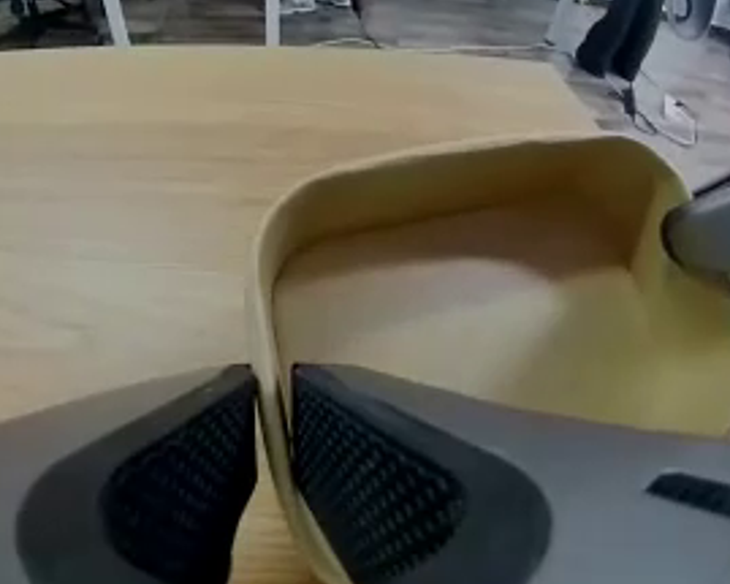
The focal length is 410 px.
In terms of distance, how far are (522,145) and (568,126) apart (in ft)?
0.480

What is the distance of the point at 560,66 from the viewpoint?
1.806 metres

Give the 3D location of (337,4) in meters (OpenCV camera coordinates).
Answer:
(-0.089, -1.476, 1.774)

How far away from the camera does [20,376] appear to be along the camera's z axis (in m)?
0.128

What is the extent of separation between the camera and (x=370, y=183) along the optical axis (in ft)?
0.469

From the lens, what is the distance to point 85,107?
7.84 inches

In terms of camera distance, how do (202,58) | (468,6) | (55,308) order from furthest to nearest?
(468,6) > (202,58) > (55,308)

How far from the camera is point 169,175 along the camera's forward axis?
18.7 centimetres

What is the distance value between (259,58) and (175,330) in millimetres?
207

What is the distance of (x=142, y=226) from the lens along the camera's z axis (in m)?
0.170

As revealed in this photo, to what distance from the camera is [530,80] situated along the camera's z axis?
0.292m

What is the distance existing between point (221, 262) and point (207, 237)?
1.5 centimetres

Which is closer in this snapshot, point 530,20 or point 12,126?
point 12,126

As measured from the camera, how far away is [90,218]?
16.6 centimetres

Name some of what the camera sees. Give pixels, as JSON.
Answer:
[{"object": "large plate", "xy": [506, 313]}]

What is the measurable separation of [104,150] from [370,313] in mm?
170

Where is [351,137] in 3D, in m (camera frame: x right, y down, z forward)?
(-0.006, -0.087, 0.222)

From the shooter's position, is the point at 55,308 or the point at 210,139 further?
the point at 210,139
